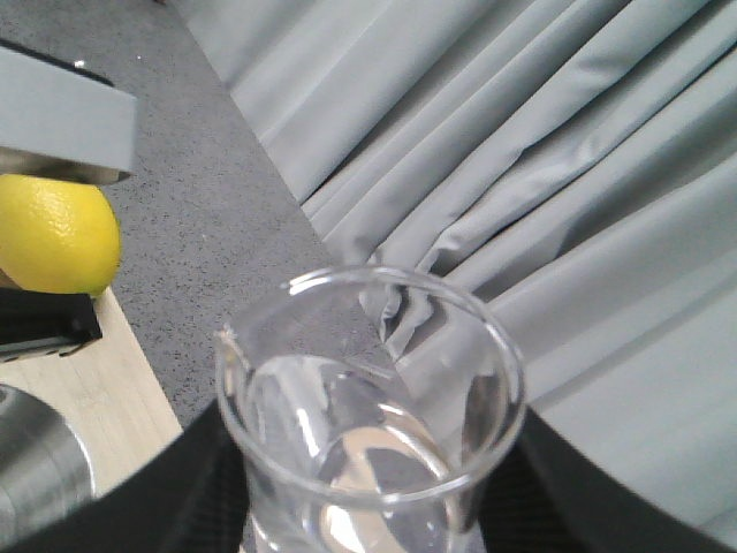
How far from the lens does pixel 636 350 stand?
1.910 ft

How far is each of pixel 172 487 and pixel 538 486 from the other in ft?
0.163

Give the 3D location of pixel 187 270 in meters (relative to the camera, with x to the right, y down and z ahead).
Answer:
(-0.157, 0.005, 0.479)

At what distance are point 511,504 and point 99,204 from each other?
12.11 inches

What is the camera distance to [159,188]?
521 mm

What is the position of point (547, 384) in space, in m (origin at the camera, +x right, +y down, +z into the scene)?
(0.189, 0.129, 0.609)

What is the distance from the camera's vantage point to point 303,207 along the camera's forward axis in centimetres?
71.6

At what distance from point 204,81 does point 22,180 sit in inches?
17.89

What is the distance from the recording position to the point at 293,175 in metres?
0.719

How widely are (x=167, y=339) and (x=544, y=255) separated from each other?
37.0 centimetres

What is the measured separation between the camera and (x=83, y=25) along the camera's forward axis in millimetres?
590

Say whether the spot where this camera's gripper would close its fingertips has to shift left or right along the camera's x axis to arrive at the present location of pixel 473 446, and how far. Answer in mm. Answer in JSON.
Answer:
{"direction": "right", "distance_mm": 19}

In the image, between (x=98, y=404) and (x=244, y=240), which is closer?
(x=98, y=404)

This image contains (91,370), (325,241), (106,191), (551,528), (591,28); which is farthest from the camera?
(325,241)

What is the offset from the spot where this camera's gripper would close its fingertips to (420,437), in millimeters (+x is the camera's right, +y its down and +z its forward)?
(10, 5, 5)

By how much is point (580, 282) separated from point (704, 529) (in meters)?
0.257

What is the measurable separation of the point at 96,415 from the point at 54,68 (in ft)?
0.813

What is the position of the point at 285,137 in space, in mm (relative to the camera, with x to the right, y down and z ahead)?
(-112, -162, 724)

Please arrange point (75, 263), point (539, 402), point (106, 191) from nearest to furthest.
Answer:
point (75, 263) < point (106, 191) < point (539, 402)

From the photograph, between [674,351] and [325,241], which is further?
[325,241]

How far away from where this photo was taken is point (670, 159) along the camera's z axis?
1.728 feet

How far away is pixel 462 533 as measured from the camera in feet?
0.326

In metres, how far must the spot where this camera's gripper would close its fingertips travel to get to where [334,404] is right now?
0.010

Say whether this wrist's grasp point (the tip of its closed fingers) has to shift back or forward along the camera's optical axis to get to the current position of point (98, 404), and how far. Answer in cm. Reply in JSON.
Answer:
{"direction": "forward", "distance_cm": 20.8}

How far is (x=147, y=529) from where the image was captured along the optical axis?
0.065m

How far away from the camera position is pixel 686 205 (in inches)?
20.20

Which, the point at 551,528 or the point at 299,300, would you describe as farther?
the point at 299,300
